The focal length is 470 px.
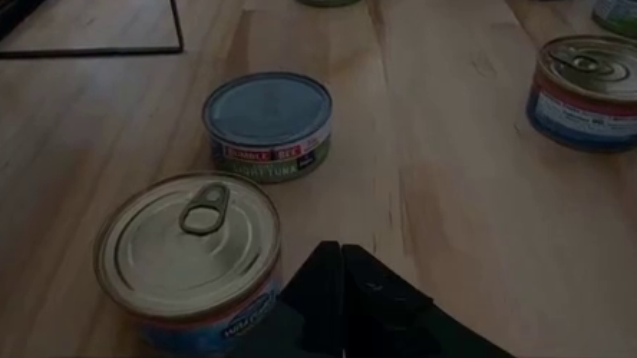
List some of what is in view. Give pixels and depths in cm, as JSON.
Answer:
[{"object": "blue-grey-topped tin", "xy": [267, 119], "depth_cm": 29.7}, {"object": "gold-topped tin", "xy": [188, 248], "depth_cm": 21.2}]

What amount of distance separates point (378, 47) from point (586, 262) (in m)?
0.258

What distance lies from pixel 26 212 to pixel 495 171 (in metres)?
0.299

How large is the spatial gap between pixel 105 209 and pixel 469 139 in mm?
246

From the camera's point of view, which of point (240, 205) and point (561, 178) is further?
point (561, 178)

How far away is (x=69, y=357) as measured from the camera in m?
0.215

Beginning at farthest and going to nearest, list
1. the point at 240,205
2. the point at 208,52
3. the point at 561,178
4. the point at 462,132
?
the point at 208,52, the point at 462,132, the point at 561,178, the point at 240,205

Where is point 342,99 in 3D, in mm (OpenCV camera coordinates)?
(18, -62, 368)

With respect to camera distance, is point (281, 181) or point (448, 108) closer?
point (281, 181)

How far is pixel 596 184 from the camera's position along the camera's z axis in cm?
29.1

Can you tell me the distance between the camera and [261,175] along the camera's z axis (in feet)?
0.958

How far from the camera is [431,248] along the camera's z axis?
25.8 cm

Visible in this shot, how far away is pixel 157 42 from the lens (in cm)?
45.3

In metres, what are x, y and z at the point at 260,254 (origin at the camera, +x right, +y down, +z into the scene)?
(-0.026, 0.034, 0.208)

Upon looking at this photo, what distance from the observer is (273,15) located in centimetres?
48.8

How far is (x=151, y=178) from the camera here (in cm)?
30.7

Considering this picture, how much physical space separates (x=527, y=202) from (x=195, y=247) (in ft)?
0.637

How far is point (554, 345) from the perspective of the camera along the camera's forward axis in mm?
214
